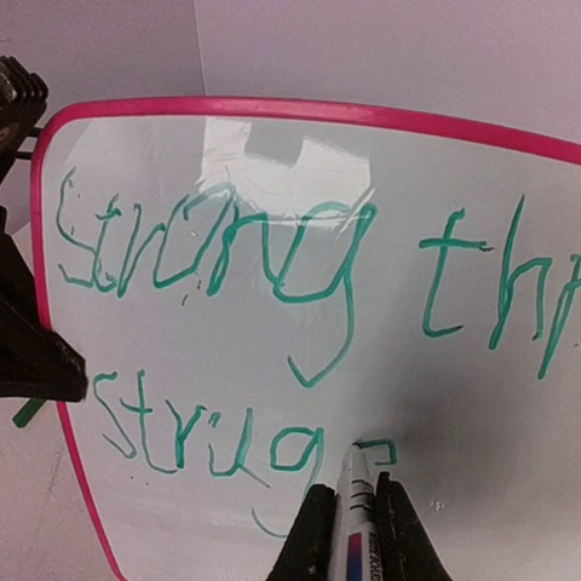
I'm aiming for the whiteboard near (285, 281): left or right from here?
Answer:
From what I can see, left.
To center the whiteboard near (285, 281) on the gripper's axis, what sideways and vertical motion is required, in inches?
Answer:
It's 0.9 inches to the left and 1.4 inches up.
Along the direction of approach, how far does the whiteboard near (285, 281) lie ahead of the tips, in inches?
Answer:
Approximately 2.1 inches.
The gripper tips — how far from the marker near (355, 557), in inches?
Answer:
Something like 1.2 inches.
